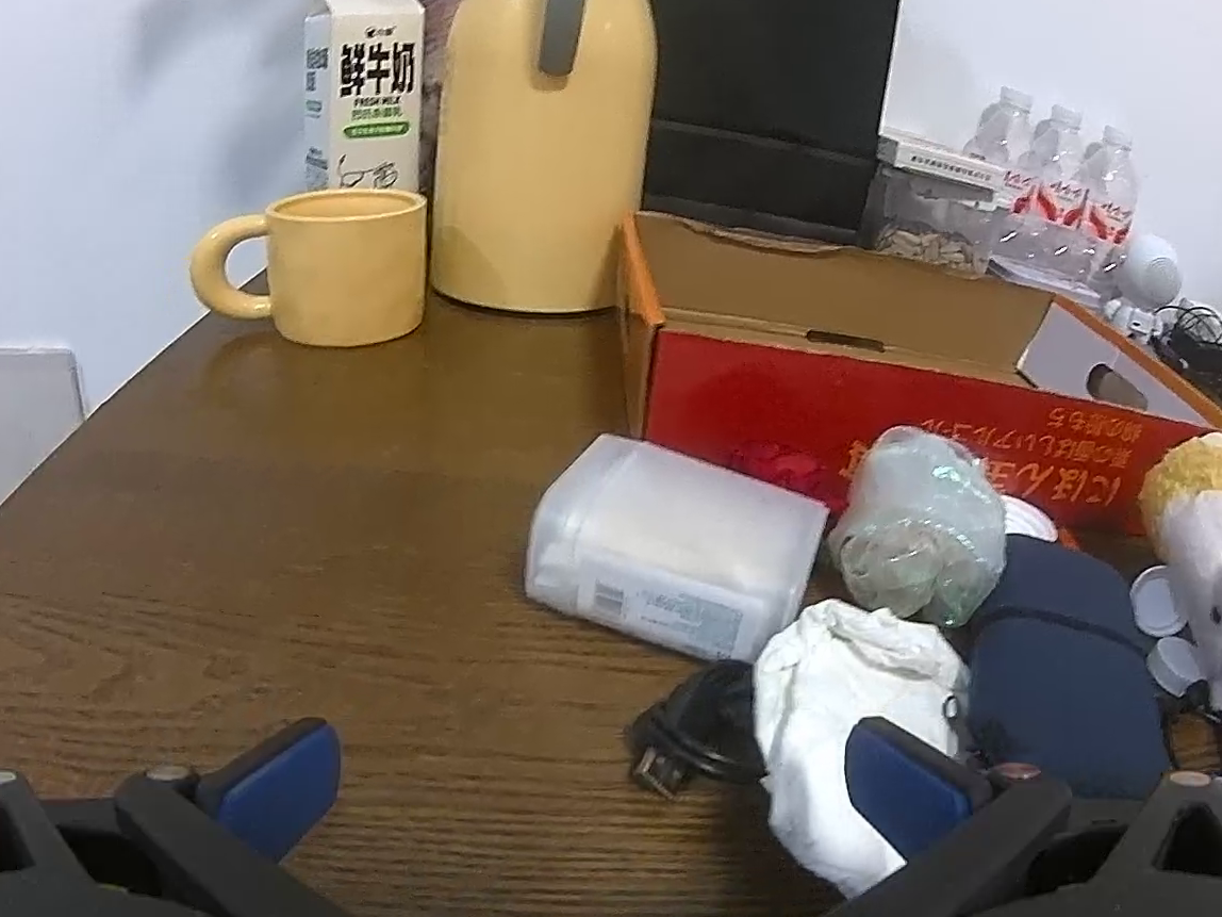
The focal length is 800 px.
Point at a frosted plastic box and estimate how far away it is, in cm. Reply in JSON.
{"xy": [683, 554], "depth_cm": 23.2}
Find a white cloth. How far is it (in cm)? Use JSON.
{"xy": [843, 665], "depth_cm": 20.9}
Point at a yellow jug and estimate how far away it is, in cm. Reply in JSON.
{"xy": [554, 39], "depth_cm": 38.1}
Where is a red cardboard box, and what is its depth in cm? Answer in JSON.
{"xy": [772, 357], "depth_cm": 29.2}
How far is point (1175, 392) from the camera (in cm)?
37.0
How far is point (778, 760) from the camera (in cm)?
17.7
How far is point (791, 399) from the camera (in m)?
0.303
